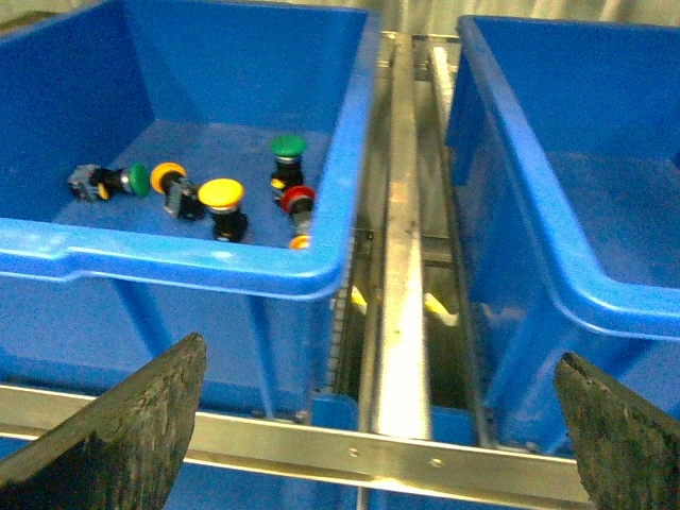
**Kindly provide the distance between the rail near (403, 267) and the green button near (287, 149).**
I get 20.9 centimetres.

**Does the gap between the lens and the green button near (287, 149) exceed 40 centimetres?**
yes

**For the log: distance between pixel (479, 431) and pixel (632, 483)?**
That's roughly 24.1 centimetres.

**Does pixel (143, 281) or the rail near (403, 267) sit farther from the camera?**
Probably the rail near (403, 267).

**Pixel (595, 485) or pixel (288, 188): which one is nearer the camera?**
Pixel (595, 485) is nearer.

